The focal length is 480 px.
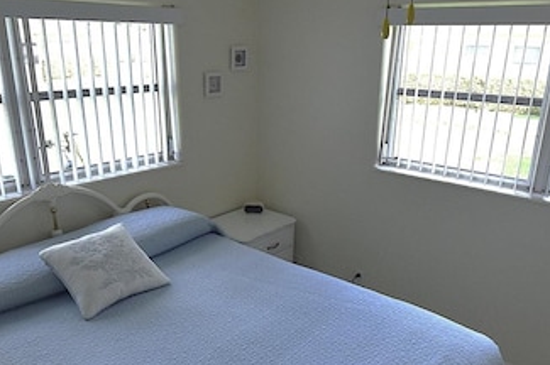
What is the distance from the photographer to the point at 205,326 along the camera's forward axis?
5.95 feet

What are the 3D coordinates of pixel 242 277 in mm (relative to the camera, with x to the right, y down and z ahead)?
(-152, 455, 2207)

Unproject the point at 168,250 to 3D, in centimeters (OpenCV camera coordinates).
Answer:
(-56, 36, 245)

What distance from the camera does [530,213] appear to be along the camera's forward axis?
2400 millimetres

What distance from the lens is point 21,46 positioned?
7.20ft

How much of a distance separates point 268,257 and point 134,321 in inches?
31.8

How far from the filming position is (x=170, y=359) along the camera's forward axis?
1.62 metres

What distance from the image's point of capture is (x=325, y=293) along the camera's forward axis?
2079mm

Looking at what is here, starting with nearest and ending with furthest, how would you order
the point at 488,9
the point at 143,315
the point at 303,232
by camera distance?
the point at 143,315 → the point at 488,9 → the point at 303,232

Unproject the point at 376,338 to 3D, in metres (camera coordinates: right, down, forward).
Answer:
(0.38, 0.59, 1.75)

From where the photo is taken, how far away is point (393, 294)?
299cm

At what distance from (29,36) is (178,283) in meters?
1.32

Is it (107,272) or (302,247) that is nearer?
(107,272)

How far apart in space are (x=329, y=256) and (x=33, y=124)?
1977mm

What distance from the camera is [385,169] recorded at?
285 cm

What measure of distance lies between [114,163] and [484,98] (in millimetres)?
2020

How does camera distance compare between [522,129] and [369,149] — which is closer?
[522,129]

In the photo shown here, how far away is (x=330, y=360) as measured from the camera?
1.64 metres

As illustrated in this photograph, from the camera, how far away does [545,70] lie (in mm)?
2307

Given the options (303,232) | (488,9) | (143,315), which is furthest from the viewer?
(303,232)

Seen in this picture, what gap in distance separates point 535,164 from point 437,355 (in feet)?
4.09

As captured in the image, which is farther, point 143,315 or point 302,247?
point 302,247

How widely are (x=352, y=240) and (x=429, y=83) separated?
107 cm
